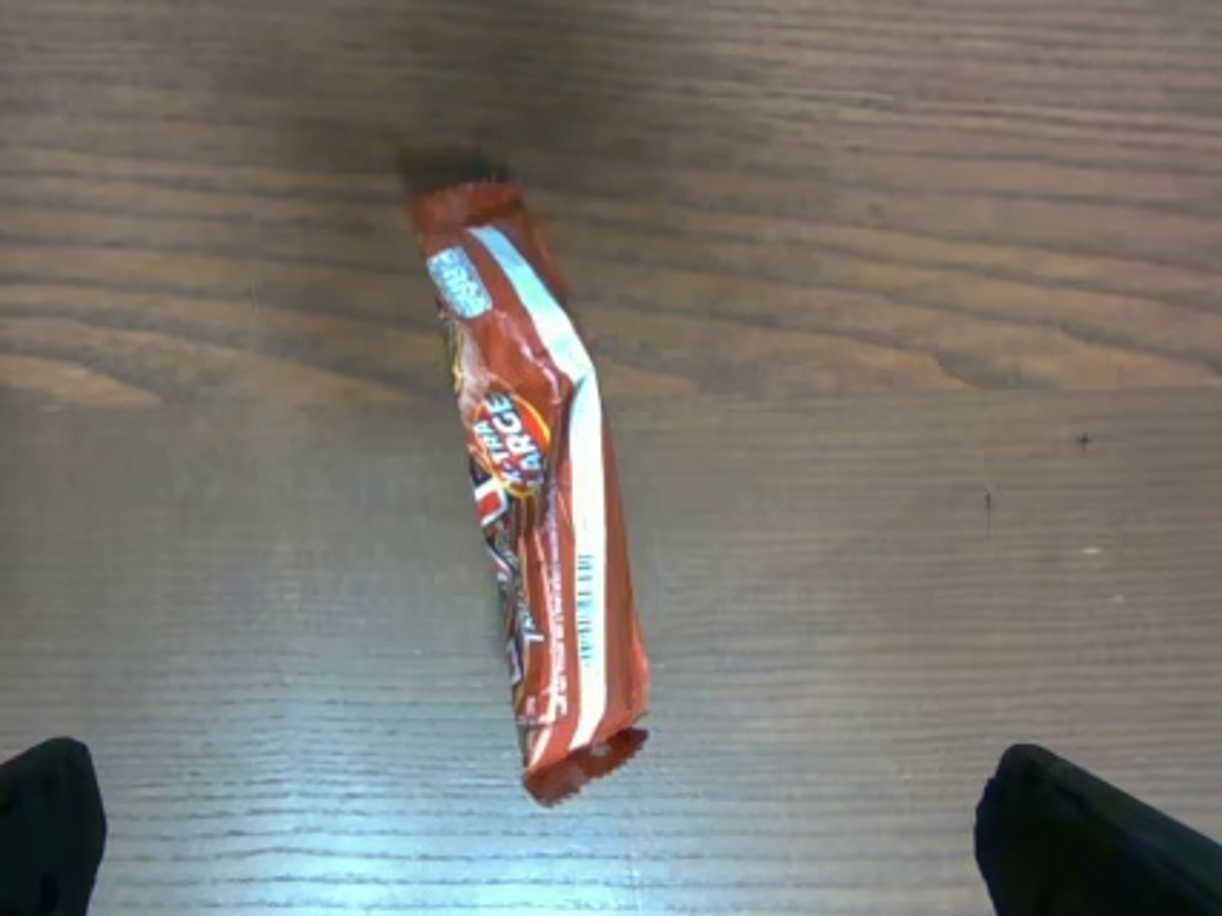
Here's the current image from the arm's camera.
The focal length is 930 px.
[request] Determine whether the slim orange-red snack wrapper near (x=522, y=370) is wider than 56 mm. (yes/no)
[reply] no
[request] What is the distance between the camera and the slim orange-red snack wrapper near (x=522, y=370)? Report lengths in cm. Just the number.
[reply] 25.6
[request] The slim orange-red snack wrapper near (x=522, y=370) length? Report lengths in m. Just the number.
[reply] 0.185
